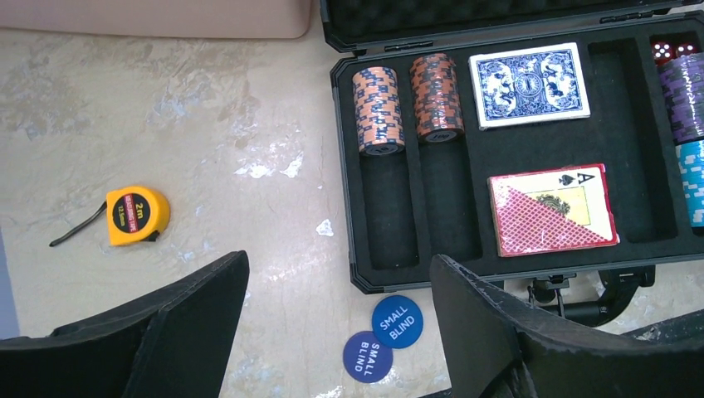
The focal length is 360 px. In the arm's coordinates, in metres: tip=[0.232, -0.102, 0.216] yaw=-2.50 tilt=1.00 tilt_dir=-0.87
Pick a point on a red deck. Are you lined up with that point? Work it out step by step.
Red deck: pixel (550, 211)
Spot straight below the gripper: (363, 259)
Offset right in the image ≈ 0.151 m
Offset up in the image ≈ 0.037 m
Image right, in the arm's axes = (cos(yaw), sin(yaw)) = (cos(-2.50), sin(-2.50)) = (-0.801, -0.598)
Image up, in the arm's axes = (-sin(yaw), cos(yaw)) = (0.598, -0.801)
Move = offset right × image right + offset up × image up = 0.151 × (-0.801, -0.598) + 0.037 × (0.598, -0.801) = (-0.099, -0.120) m
Target = tip + move = (0.232, -0.102) + (-0.099, -0.120) = (0.133, -0.222) m
Length of the move = √((-0.099)² + (-0.120)²) = 0.156 m
Lined up (within 0.02 m)? 0.156 ≥ 0.02, so no
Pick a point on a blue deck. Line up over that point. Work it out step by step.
Blue deck: pixel (529, 84)
Spot straight below the gripper: (363, 259)
Offset right in the image ≈ 0.141 m
Offset up in the image ≈ 0.144 m
Image right, in the arm's axes = (cos(yaw), sin(yaw)) = (cos(-2.50), sin(-2.50)) = (-0.801, -0.598)
Image up, in the arm's axes = (-sin(yaw), cos(yaw)) = (0.598, -0.801)
Move = offset right × image right + offset up × image up = 0.141 × (-0.801, -0.598) + 0.144 × (0.598, -0.801) = (-0.027, -0.200) m
Target = tip + move = (0.232, -0.102) + (-0.027, -0.200) = (0.205, -0.302) m
Length of the move = √((-0.027)² + (-0.200)²) = 0.202 m
Lined up already (within 0.02 m)? 0.202 ≥ 0.02, so no
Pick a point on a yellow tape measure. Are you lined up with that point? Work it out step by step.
Yellow tape measure: pixel (137, 216)
Spot straight below the gripper: (363, 259)
Offset right in the image ≈ -0.226 m
Offset up in the image ≈ 0.040 m
Image right, in the arm's axes = (cos(yaw), sin(yaw)) = (cos(-2.50), sin(-2.50)) = (-0.801, -0.598)
Image up, in the arm's axes = (-sin(yaw), cos(yaw)) = (0.598, -0.801)
Move = offset right × image right + offset up × image up = -0.226 × (-0.801, -0.598) + 0.040 × (0.598, -0.801) = (0.205, 0.103) m
Target = tip + move = (0.232, -0.102) + (0.205, 0.103) = (0.437, 0.001) m
Length of the move = √(0.205² + 0.103²) = 0.229 m
Lined up (within 0.02 m)? 0.229 ≥ 0.02, so no
